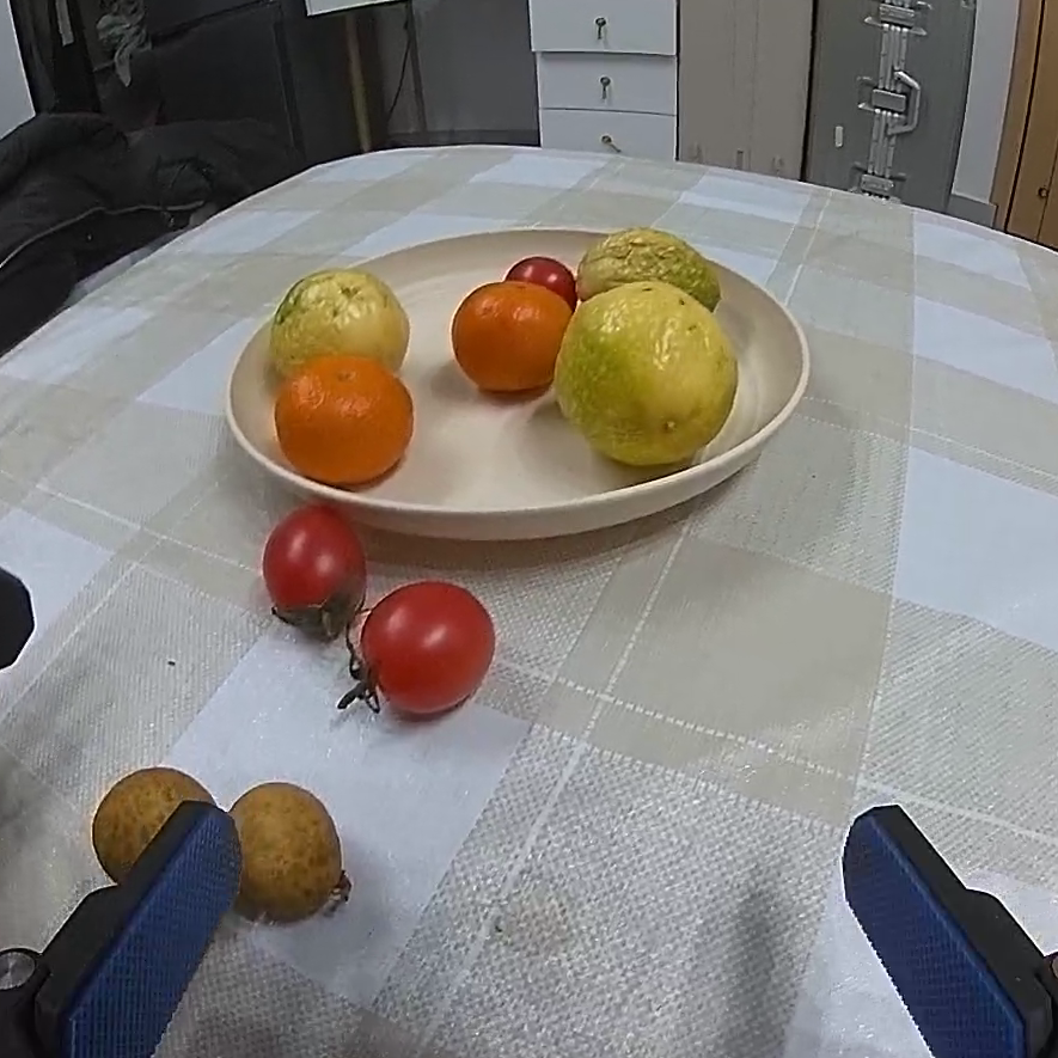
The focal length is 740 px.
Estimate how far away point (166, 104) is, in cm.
171.5
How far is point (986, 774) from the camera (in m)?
0.149
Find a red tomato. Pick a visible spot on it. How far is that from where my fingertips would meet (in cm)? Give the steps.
Where the fingertips would meet: pixel (547, 814), depth ~ 12.9 cm
Red tomato: pixel (424, 650), depth ~ 15.5 cm
Forward = object depth - fingertip depth = 15.5 - 12.9 = 2.6 cm
Right of the fingertips ~ -2.6 cm
Down from the fingertips ~ -2.8 cm
Distance = sqrt(forward**2 + right**2 + down**2) = sqrt(2.6**2 + (-2.6)**2 + (-2.8)**2) = 4.6 cm
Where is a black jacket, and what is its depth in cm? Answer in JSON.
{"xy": [73, 191], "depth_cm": 58.2}
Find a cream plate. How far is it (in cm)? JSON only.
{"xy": [491, 468], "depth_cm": 22.6}
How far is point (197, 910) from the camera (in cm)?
9.1
